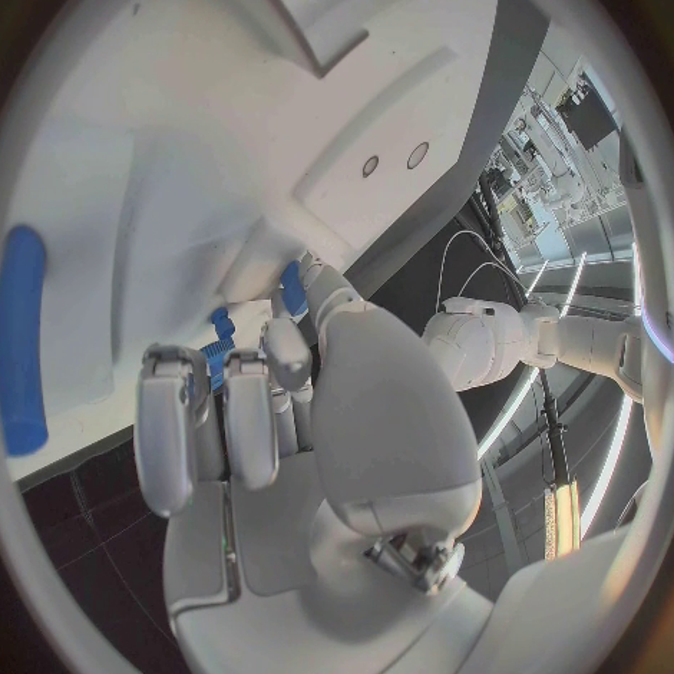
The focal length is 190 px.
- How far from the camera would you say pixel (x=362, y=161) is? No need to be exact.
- 3 in
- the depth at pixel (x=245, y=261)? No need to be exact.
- 4 in
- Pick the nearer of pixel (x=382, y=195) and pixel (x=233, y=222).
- Pixel (x=233, y=222)
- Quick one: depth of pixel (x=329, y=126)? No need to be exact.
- 3 in
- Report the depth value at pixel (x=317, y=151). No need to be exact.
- 3 in
